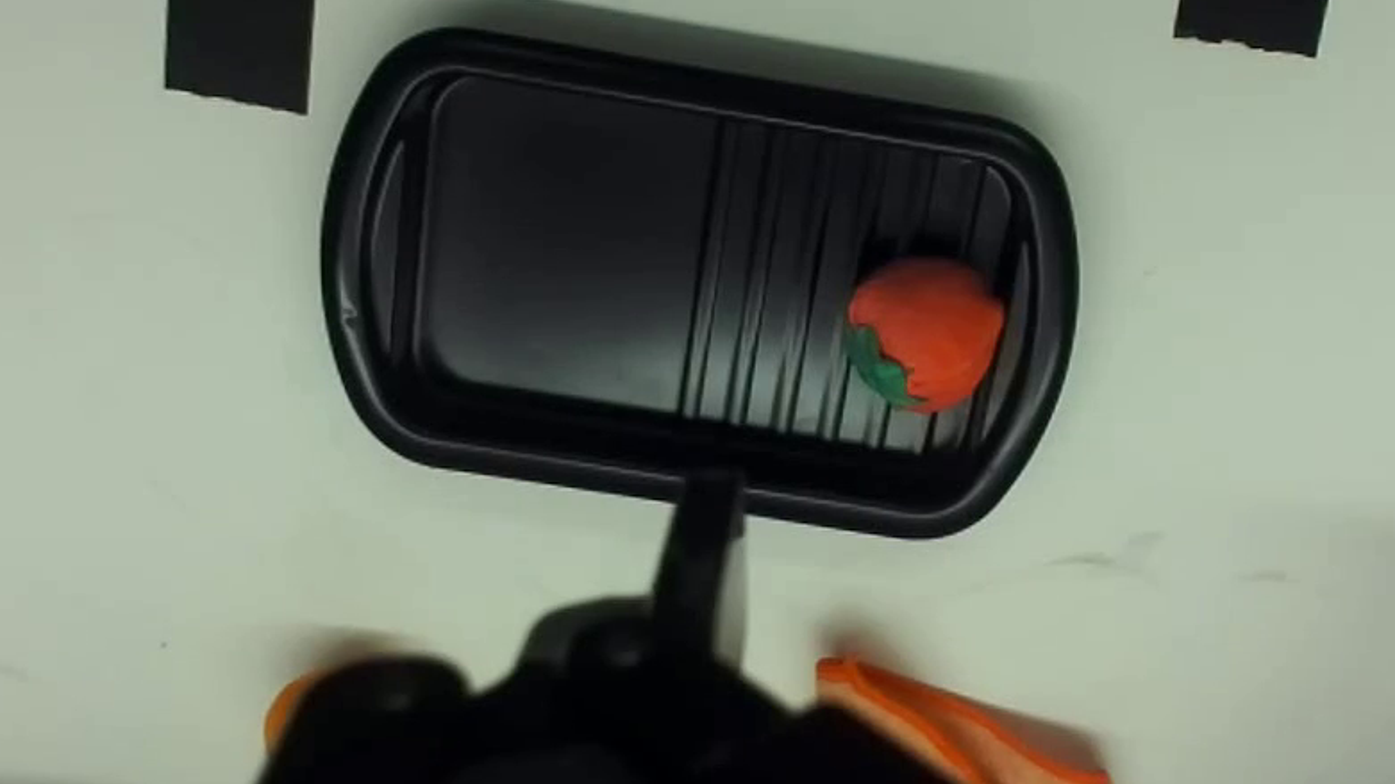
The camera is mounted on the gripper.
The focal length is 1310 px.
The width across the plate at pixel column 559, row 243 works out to 15.3 cm.
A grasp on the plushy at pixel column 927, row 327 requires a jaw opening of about 5.1 cm.
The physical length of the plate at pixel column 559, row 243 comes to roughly 25.8 cm.
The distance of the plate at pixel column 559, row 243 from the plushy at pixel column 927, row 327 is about 14.2 cm.
